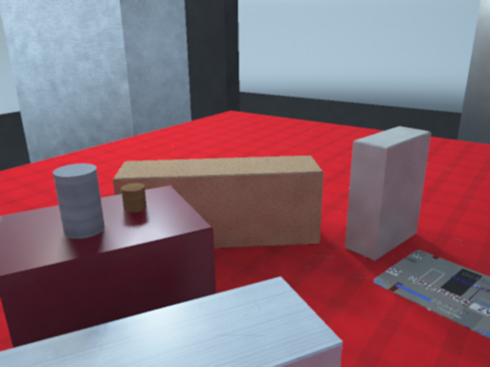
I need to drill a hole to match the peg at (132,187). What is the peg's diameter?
9 mm

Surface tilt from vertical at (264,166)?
90°

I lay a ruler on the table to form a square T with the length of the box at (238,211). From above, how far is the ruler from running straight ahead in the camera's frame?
4°

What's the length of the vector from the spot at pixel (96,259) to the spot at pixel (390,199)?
186 mm

